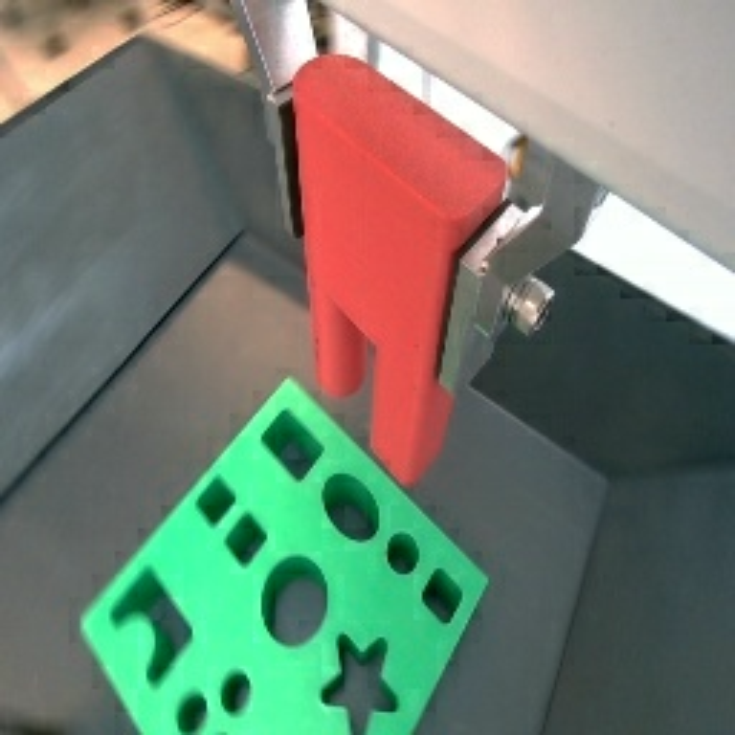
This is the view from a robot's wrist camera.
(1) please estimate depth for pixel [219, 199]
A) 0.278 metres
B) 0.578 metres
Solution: B) 0.578 metres
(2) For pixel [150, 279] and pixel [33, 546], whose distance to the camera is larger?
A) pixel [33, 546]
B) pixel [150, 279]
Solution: B) pixel [150, 279]
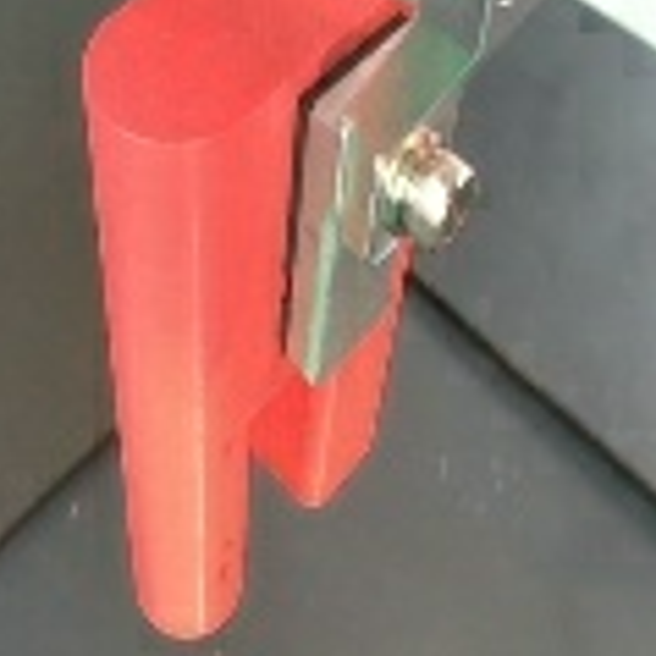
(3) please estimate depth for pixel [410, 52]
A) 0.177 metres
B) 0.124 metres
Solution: B) 0.124 metres
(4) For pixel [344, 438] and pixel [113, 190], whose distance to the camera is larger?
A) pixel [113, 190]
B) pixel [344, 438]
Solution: B) pixel [344, 438]
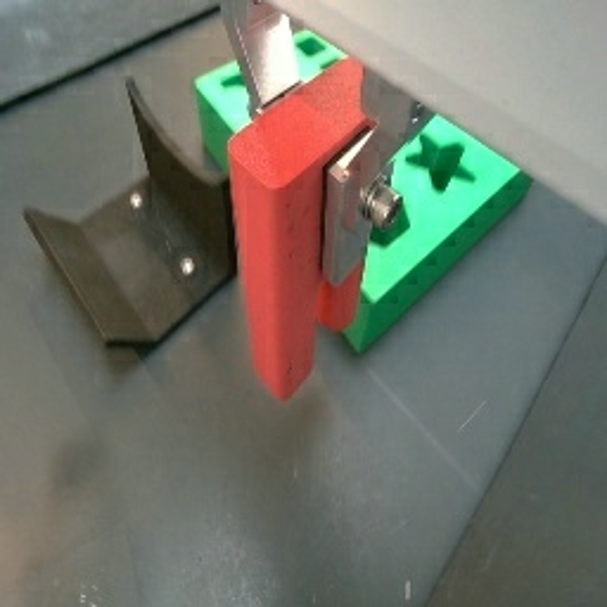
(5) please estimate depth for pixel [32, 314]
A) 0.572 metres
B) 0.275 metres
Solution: B) 0.275 metres
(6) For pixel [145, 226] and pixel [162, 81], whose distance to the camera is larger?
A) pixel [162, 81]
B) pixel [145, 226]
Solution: A) pixel [162, 81]
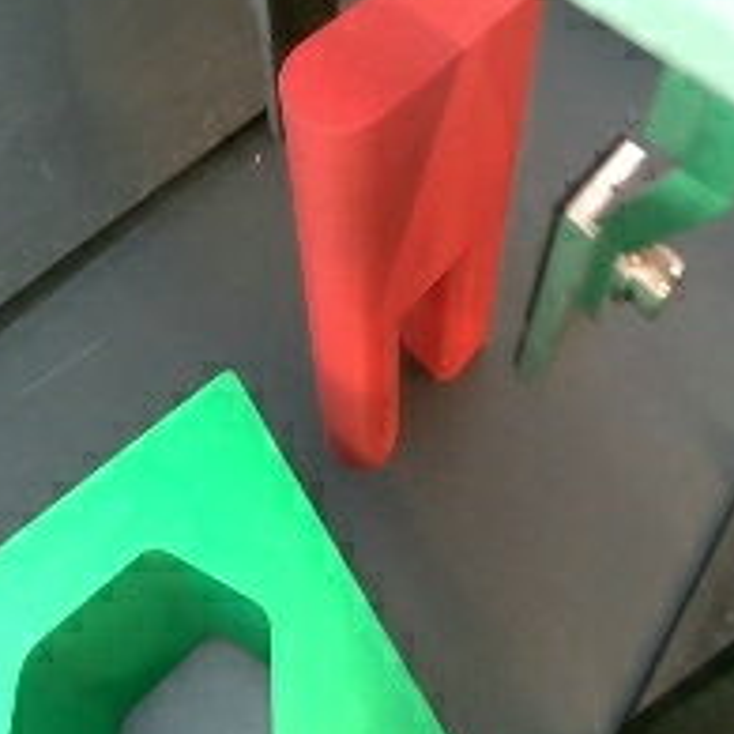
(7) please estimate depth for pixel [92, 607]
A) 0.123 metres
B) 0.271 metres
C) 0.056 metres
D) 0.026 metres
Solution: A) 0.123 metres
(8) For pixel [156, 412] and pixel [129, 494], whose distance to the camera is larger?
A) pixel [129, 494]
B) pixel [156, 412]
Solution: B) pixel [156, 412]
